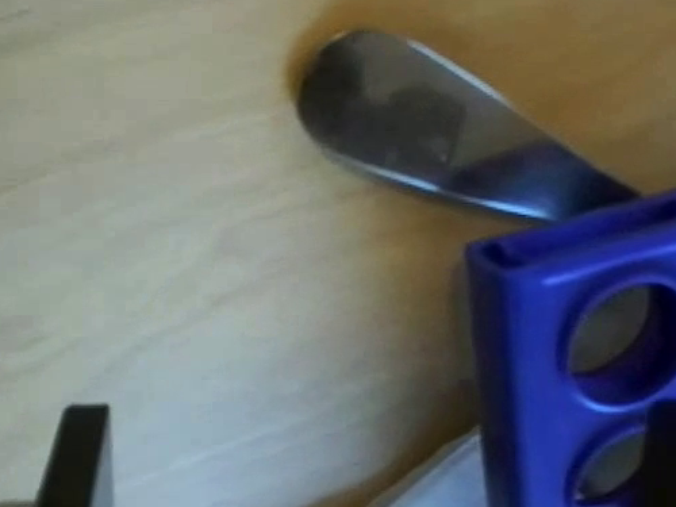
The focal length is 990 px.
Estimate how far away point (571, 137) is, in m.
0.20
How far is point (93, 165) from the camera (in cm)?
18.8
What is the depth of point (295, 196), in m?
0.20
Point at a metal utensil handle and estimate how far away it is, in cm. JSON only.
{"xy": [434, 122], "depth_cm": 19.1}
